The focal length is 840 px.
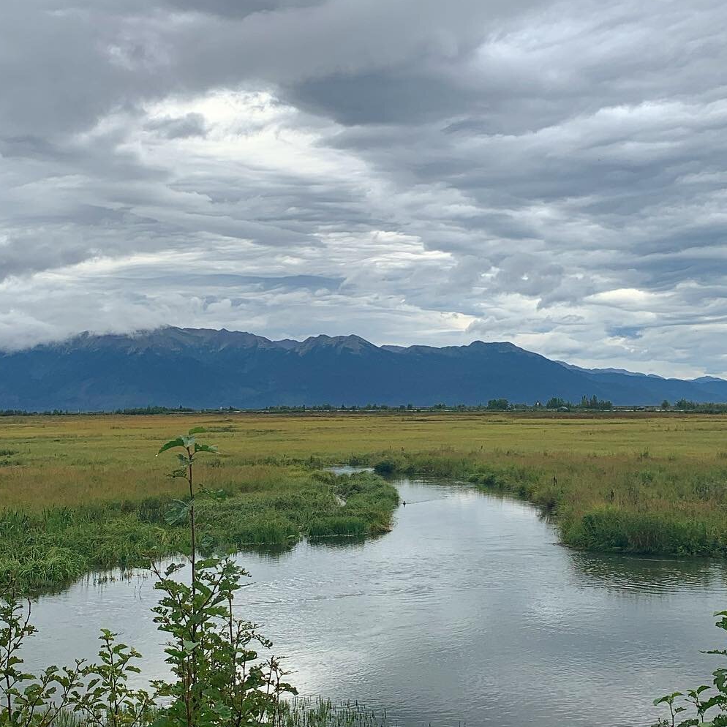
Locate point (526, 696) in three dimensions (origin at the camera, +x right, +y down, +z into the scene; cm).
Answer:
(278, 569, 1428)

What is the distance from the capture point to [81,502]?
32.2 meters

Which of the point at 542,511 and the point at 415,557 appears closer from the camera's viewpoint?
the point at 415,557

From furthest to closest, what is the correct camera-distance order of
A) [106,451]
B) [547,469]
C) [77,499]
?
[106,451]
[547,469]
[77,499]

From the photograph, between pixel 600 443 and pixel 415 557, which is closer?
pixel 415 557

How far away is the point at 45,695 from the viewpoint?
5.88 meters

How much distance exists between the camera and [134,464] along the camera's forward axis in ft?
156

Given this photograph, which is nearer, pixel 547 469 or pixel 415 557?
pixel 415 557

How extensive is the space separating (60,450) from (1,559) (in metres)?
37.6

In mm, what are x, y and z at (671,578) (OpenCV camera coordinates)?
(8663, 6070, 23462)

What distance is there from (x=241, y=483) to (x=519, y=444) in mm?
29623

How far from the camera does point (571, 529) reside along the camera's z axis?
29.4 m

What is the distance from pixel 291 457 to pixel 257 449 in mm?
7561

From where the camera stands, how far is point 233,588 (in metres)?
4.36

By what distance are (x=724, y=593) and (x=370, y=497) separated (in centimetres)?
1885

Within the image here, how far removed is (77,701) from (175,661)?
7.14 feet

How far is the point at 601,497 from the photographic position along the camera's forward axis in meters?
33.2

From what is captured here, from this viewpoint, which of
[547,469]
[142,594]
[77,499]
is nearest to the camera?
[142,594]

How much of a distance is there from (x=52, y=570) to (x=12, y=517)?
18.8 feet

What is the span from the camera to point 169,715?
13.9ft

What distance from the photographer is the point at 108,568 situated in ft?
83.3

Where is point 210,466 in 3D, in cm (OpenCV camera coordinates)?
(-800, 542, 4429)

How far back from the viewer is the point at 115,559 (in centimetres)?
2587
